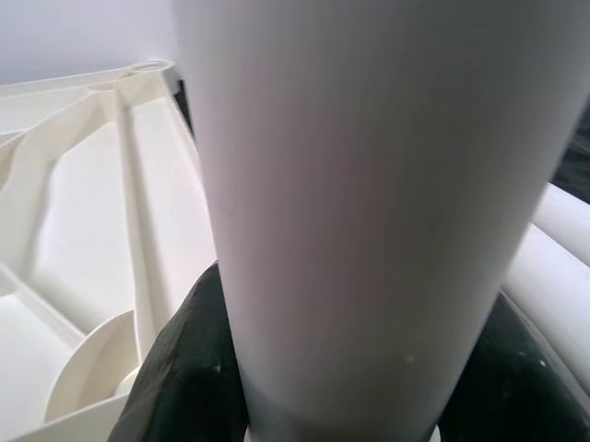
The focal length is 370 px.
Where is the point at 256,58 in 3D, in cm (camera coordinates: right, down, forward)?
(-0.4, -1.8, 4.2)

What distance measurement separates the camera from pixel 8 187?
224mm

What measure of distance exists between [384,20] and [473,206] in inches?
1.00

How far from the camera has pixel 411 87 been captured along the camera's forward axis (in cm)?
4.1

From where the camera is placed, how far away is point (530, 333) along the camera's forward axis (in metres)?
0.06

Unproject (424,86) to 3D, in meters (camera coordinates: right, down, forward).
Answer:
(0.014, -0.014, 0.041)

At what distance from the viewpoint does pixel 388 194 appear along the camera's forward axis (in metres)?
0.05

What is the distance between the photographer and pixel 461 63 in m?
0.04

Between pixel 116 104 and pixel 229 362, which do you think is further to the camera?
pixel 116 104

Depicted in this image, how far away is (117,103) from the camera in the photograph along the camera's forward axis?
357 millimetres

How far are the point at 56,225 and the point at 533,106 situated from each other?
0.745 ft

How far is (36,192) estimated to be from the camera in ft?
0.76

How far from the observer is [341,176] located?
0.05m

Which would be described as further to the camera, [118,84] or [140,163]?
[118,84]

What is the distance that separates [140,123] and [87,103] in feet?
0.17

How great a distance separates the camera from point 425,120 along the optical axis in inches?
1.66

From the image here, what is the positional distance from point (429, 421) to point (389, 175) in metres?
0.04

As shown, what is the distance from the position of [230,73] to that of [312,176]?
1.6 centimetres

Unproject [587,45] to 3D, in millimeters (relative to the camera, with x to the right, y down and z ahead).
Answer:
(32, -19, 41)

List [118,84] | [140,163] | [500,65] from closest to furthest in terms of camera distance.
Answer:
[500,65] < [140,163] < [118,84]

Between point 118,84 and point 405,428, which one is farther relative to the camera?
point 118,84

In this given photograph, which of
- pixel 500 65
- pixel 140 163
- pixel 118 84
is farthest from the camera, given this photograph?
pixel 118 84
